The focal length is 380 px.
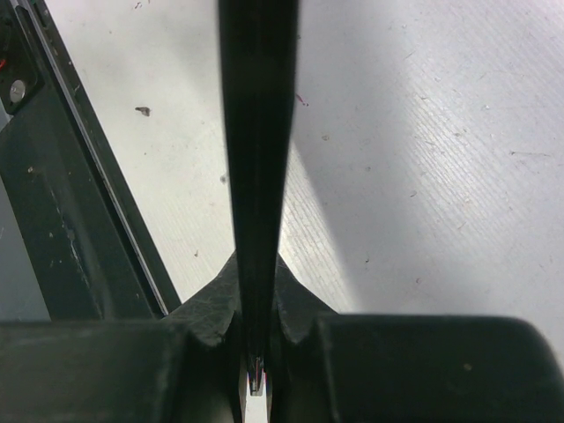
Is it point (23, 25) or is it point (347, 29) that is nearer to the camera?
point (347, 29)

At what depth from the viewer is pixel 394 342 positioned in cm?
3.3

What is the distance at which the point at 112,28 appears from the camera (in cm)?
42.0

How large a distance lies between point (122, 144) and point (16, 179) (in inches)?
6.93

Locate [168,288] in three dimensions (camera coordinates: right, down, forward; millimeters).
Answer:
(-110, 75, 365)

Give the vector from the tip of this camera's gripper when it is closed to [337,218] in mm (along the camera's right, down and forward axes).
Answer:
(54, -13, 154)

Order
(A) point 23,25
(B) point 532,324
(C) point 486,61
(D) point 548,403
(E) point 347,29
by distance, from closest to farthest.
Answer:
1. (D) point 548,403
2. (B) point 532,324
3. (C) point 486,61
4. (E) point 347,29
5. (A) point 23,25

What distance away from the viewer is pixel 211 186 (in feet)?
1.155

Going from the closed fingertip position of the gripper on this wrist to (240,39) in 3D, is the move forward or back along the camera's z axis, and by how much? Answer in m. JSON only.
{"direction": "back", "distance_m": 0.102}

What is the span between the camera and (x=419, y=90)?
11.32 inches

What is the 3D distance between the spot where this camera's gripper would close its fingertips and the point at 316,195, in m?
0.170

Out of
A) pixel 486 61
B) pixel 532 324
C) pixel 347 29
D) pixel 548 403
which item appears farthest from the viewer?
pixel 347 29

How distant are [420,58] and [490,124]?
0.071m

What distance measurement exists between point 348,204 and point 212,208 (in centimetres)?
12.5

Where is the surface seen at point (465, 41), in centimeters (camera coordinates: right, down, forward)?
(13.1, -12.1, 27.7)

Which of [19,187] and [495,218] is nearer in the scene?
[495,218]

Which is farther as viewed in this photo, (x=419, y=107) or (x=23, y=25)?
(x=23, y=25)

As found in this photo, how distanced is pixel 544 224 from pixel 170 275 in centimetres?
30.2

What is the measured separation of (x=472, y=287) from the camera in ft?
0.867

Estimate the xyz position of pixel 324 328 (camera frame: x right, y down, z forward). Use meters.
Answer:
(0.004, 0.011, 0.038)

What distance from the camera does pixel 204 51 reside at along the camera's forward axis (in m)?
0.366

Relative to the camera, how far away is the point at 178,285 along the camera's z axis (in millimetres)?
359

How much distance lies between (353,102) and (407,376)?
29.6 cm

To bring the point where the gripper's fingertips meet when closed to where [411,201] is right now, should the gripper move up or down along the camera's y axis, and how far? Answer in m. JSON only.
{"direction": "up", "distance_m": 0.025}

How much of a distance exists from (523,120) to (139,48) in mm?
362

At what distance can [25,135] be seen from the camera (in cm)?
46.2

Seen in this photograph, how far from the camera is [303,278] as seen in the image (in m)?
0.311
